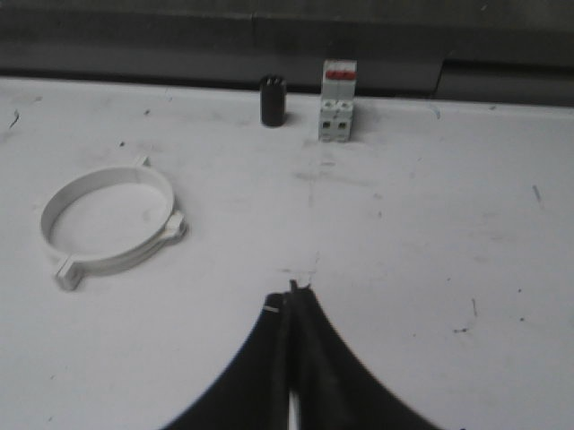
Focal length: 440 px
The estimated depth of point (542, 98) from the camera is 55 cm.
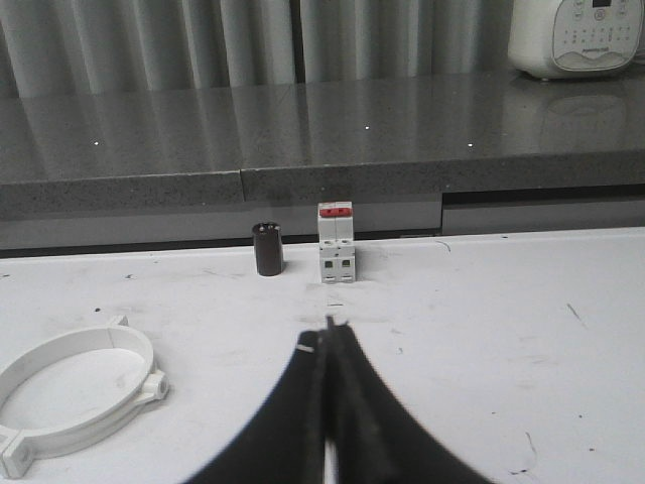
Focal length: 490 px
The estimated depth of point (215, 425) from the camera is 35 cm.
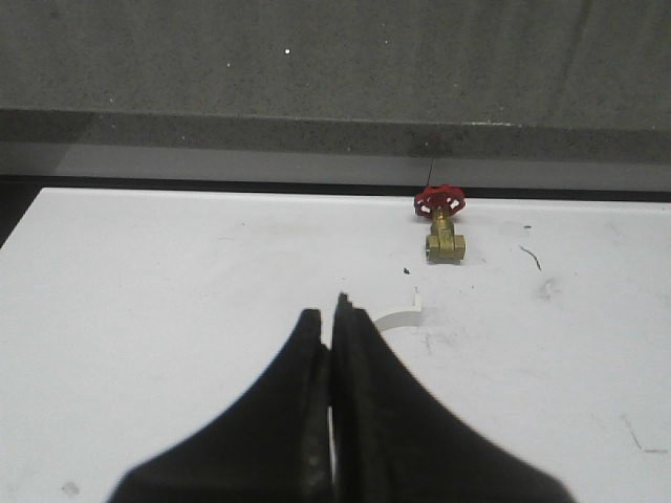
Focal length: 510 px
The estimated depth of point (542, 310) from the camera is 45 cm.
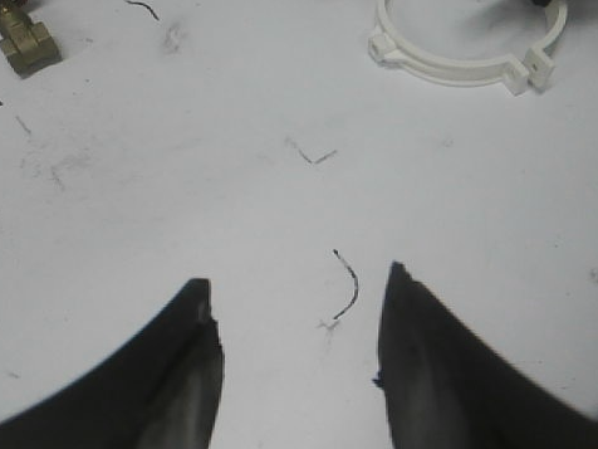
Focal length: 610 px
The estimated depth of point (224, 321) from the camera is 35 cm.
